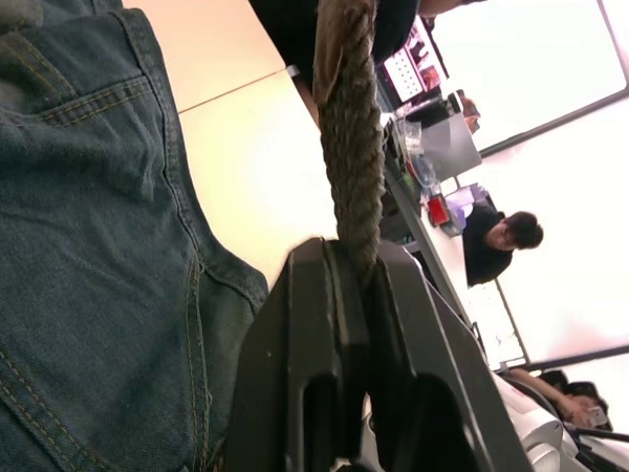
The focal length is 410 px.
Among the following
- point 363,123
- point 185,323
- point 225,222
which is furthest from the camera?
point 225,222

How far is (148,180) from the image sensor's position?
26.7 cm

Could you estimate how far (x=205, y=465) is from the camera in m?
0.213

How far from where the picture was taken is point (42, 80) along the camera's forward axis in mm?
209

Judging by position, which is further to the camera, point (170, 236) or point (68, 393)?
point (170, 236)

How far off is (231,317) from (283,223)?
17.8 centimetres

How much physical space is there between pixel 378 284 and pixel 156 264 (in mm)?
222

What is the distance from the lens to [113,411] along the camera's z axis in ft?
0.656

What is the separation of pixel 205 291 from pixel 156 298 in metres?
0.040

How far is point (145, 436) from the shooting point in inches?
8.03

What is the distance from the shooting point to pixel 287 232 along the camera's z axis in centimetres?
44.7

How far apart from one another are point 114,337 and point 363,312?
193 mm

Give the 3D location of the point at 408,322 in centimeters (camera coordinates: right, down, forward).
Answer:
(1.4, 1.3, 6.3)

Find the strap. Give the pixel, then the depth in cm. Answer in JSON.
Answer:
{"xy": [350, 114], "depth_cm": 7.6}

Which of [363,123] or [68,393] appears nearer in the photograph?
[363,123]

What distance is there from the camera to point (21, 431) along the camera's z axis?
16.4 cm

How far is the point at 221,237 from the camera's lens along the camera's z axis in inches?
13.71

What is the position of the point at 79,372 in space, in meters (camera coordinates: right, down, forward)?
(-0.112, 0.065, 0.194)
